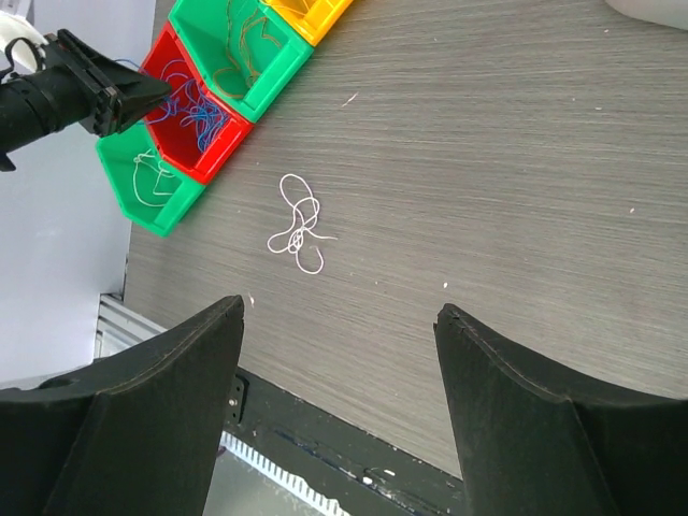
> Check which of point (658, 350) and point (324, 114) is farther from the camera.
point (324, 114)
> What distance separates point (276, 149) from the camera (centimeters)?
55.3
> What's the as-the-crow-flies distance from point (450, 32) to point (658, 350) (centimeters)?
34.7
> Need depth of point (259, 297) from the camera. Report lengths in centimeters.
57.5
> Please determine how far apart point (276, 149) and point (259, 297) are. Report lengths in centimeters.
19.9
